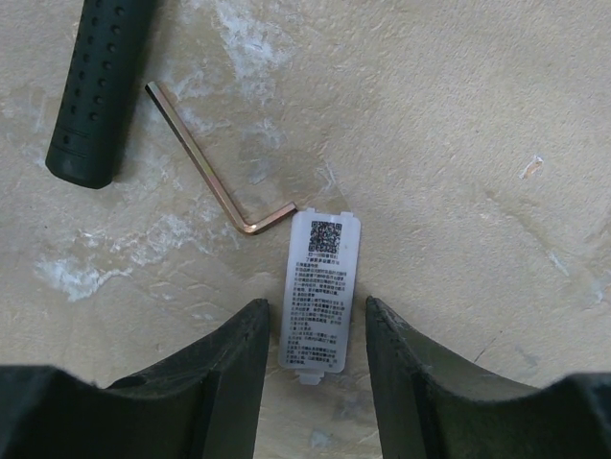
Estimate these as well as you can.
> How far away does pixel [141, 76] sit from the point where this was shot?
Its depth is about 13.9 cm.
> Could you check if pixel [429, 437] is closer to the camera than 4.1 cm?
no
> Depth of pixel [599, 234] from the viewer?
Looks like 14.6 cm.
> camera to pixel [258, 87] longer than camera to pixel [387, 414]?
yes
> distance from camera to pixel [17, 198]?
Around 14.8 cm.
> Where along the depth axis is pixel [460, 197], counting from the camera?
14.5 cm from the camera.
> how far apart pixel [387, 414] and pixel [599, 234]
About 10.9 cm.
> Calculate the distance from pixel [429, 437] to pixel [258, 87].
Best guess: 11.7 cm.
